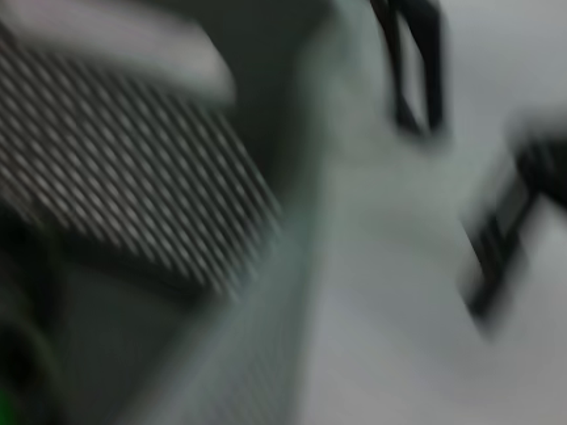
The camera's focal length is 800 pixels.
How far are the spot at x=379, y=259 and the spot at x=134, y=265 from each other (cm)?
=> 14.3 centimetres
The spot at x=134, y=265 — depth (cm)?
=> 42.2 centimetres
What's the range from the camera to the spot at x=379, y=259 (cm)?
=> 47.0 centimetres
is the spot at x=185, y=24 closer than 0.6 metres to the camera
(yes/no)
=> yes
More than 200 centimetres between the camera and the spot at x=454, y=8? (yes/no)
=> no
